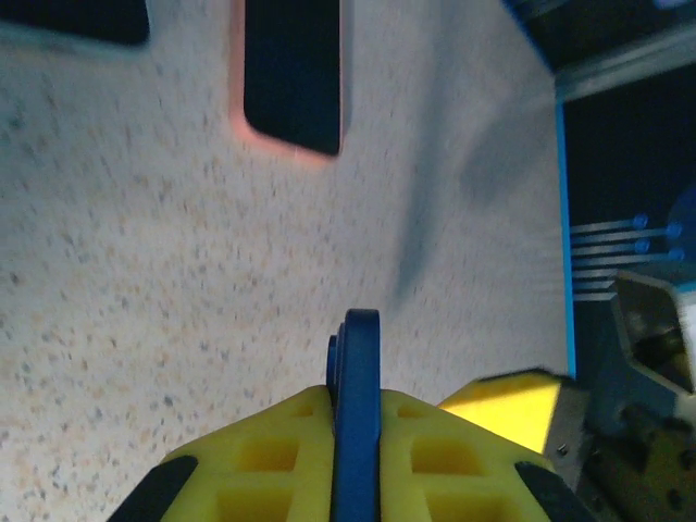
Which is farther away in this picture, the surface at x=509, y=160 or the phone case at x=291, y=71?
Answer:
the surface at x=509, y=160
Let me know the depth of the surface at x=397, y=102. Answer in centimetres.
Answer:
Depth: 32.5 cm.
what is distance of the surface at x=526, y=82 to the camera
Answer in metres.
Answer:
The camera is 0.567 m from the surface at x=526, y=82.
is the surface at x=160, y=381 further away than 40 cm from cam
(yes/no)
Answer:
No
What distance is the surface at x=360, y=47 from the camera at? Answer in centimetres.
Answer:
29.7 cm from the camera.
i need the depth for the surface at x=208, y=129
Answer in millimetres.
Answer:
I'd estimate 201 mm.
